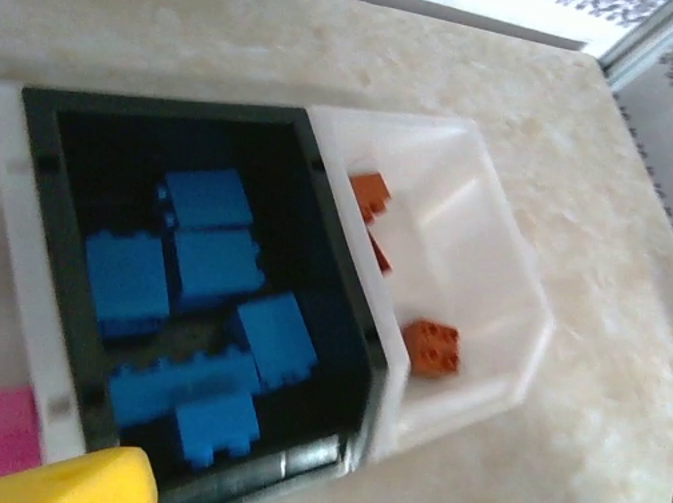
**Question:** If a scanner swept across the photo starting from its right edge, which would it reach first, the blue brick at (219, 422) or the orange-brown lego at (432, 342)?
**Answer:** the orange-brown lego

**Question:** Suppose both were swapped for identical balls at the same spots. Which ball would appear larger, the blue brick at (219, 422) or the orange-brown lego at (432, 342)?
**Answer:** the blue brick

**Question:** To swap the places of the orange-brown lego at (432, 342) and the blue brick at (219, 422), which way in the image must the orange-brown lego at (432, 342) move, left or right?
**Answer:** left

